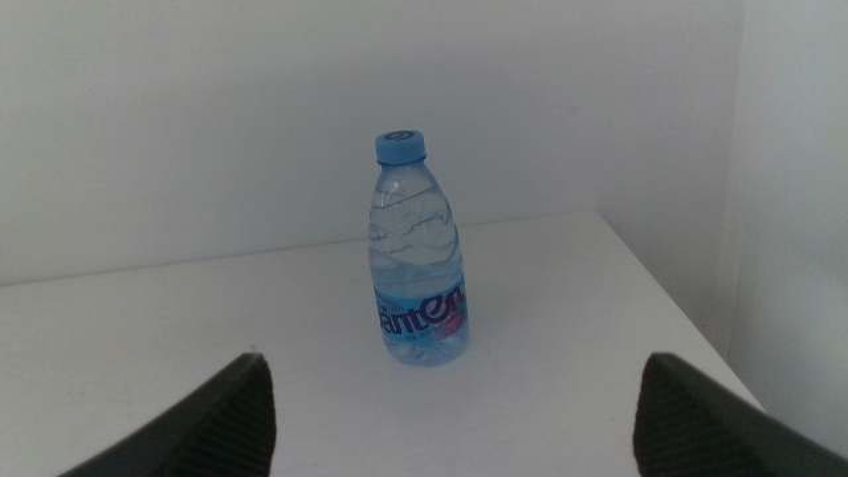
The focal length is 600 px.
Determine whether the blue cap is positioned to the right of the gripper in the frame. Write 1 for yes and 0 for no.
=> 0
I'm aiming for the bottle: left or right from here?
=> left
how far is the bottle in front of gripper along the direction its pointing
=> about 26.7 centimetres
